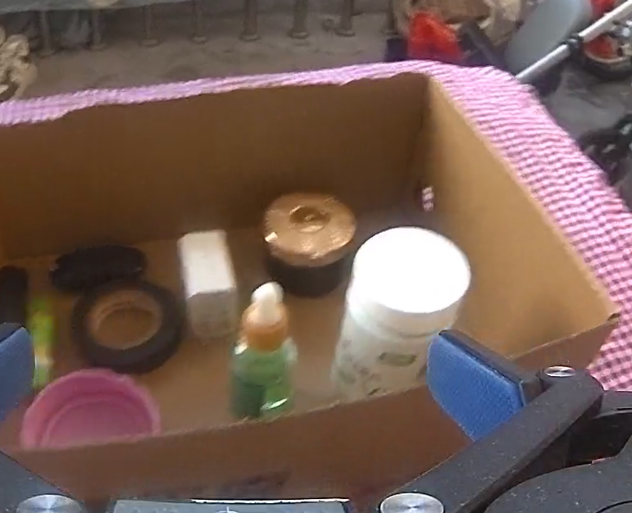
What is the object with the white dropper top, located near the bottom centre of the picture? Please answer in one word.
Bottle
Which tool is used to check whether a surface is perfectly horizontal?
A spirit level
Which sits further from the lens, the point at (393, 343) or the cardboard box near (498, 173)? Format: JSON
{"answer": "cardboard box near (498, 173)"}
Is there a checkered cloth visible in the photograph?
Yes, a pink and white checkered cloth is visible.
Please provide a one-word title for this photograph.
Assortment
